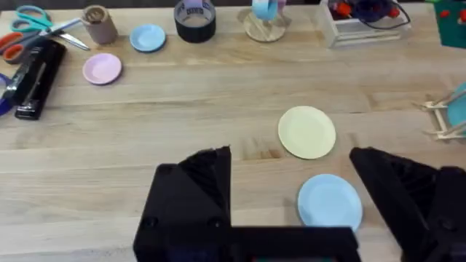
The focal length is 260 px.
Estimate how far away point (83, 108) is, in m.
0.541
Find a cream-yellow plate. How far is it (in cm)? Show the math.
Position in the image: (306, 131)
Opposite edges: (277, 132), (336, 132)
Size in pixels = 336 - 277 = 59 px
True size ~ 11.8 cm
Distance from the camera = focal length * true size / size in pixels = 260 * 11.8 / 59 = 52.0 cm
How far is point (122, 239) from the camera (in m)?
0.449
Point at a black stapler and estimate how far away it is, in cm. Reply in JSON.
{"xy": [36, 76], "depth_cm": 52.5}
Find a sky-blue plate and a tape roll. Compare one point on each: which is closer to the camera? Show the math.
Sky-blue plate: pixel (330, 204), depth ~ 47.8 cm
Tape roll: pixel (195, 17), depth ~ 63.6 cm
Comparison: 47.8 < 63.6
Closer: sky-blue plate
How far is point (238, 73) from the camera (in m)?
0.588
